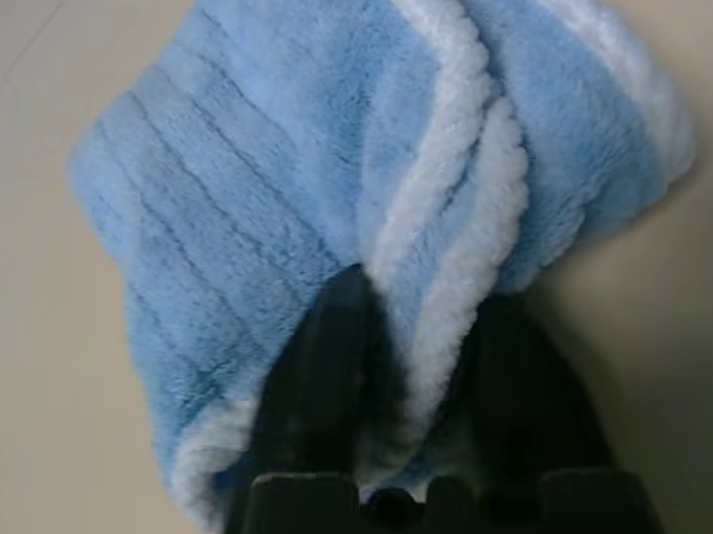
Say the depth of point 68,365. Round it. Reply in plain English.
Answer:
The estimated depth of point 68,365 from the camera is 21 cm.
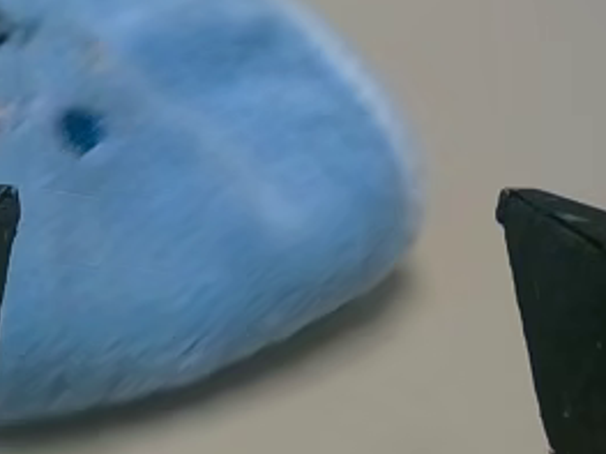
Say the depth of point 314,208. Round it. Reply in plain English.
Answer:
The estimated depth of point 314,208 from the camera is 22 cm.
